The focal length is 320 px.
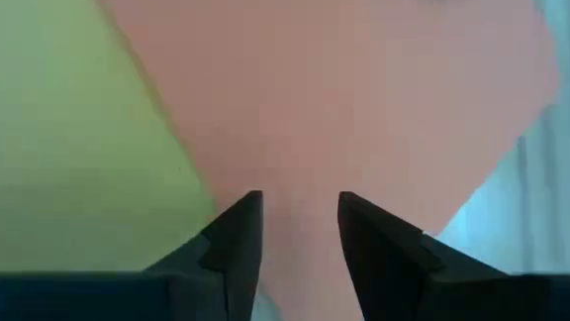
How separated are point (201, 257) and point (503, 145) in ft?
0.733

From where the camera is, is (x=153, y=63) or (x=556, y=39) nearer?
(x=153, y=63)

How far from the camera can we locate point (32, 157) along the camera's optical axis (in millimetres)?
82

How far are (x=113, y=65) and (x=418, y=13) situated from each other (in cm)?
16.1

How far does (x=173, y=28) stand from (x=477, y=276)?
10.9cm

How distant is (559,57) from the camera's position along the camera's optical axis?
271mm

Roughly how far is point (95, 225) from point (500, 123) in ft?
0.777

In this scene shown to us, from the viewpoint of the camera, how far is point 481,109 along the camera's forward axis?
205mm

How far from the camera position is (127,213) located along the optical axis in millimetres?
94

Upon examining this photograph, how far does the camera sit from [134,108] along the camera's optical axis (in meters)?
0.096

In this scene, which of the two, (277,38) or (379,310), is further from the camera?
(277,38)

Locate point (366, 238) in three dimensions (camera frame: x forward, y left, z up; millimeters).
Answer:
(82, -21, -20)

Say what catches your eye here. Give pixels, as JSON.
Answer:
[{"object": "orange sheet", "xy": [355, 86]}]

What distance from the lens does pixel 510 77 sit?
226 millimetres

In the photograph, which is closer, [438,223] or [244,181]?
[244,181]

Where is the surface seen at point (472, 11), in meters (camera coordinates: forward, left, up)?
(0.208, -0.121, 0.096)

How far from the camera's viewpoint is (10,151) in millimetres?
80

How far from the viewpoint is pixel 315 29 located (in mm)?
140
